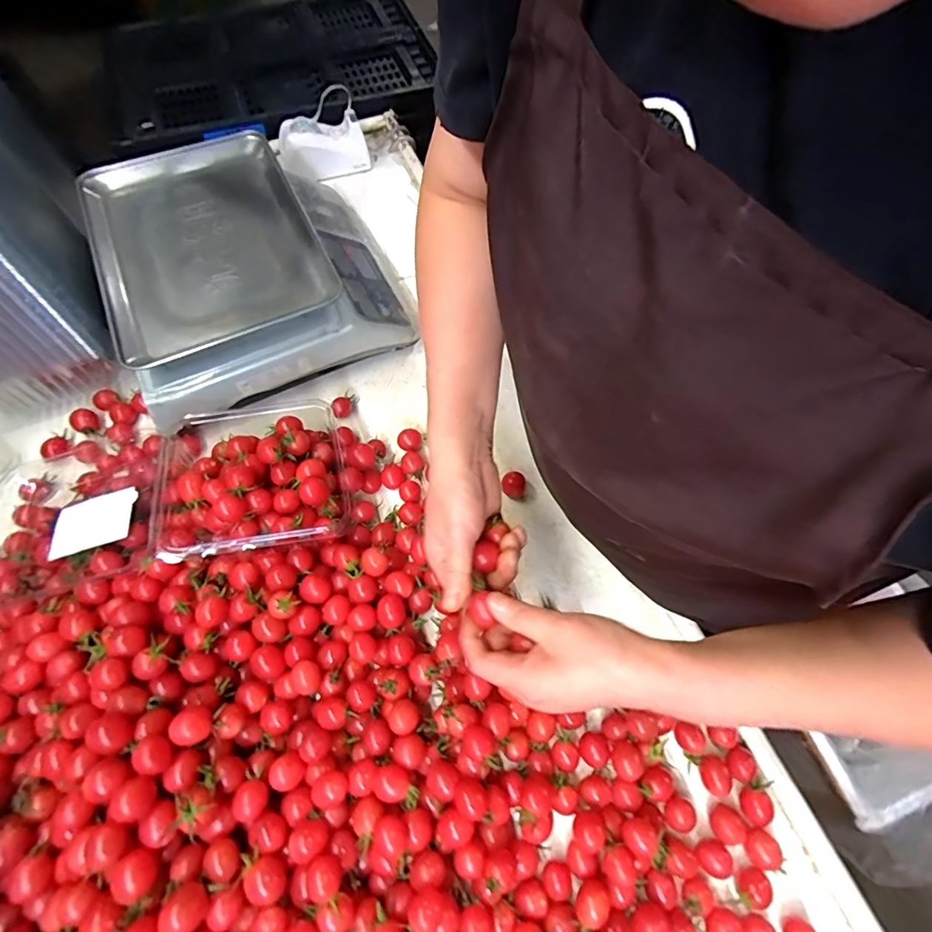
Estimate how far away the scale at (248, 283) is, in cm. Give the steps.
Endpoints: (119, 360), (390, 261)
Real span ≈ 36.7 cm
Apparent span = √((390 − 119)² + (360 − 261)²) = 289 px
Focal length ≈ 470 px
Distance = focal length × real span ÷ apparent span = 470 × 36.7 ÷ 289 = 59.7 cm
